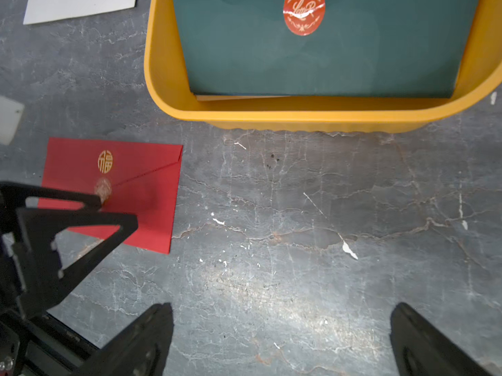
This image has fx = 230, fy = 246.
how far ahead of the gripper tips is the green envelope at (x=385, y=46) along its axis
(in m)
~0.121 m

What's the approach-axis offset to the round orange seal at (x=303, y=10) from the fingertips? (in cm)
~14.0 cm

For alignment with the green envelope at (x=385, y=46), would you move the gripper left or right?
Right

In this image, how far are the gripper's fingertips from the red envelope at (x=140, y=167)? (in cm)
~24.3 cm

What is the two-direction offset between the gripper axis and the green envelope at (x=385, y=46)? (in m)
Right by 0.072 m / up by 0.097 m

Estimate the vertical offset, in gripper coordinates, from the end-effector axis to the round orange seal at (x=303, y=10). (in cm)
Up by 11.9 cm

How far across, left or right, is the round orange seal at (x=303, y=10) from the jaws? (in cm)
Right by 1.5 cm

